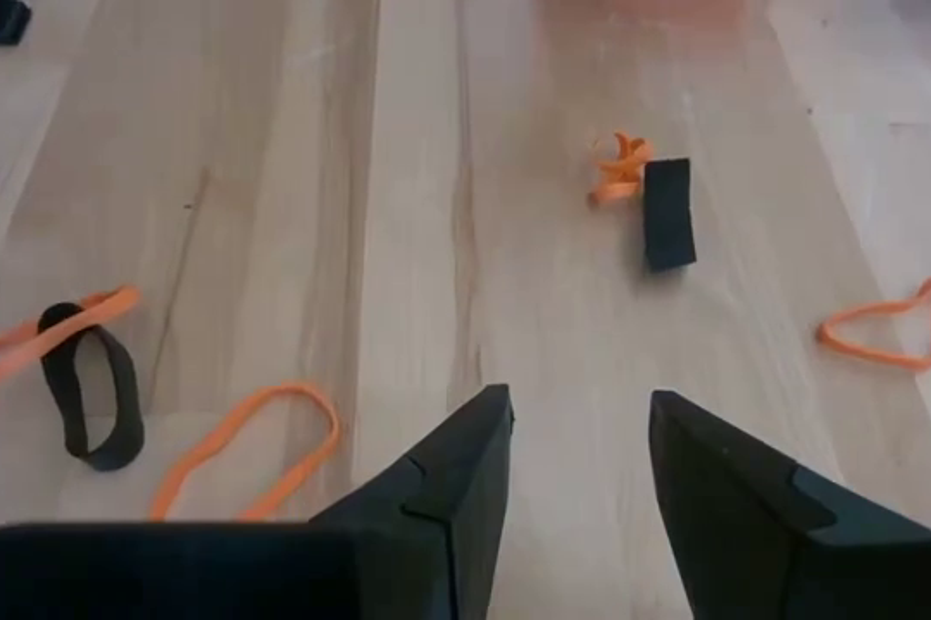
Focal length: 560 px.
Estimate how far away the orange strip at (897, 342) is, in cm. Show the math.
Actual span: about 3.2 cm
Edge pixels: (882, 302), (907, 367)
Span in the image = sqrt((907 - 882)^2 + (367 - 302)^2) = 70 px
Distance from the camera = focal length * actual span / span in the image = 560 * 3.2 / 70 = 25.6 cm
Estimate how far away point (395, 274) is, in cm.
23.4
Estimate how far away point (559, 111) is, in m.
0.287
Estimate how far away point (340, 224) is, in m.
0.242
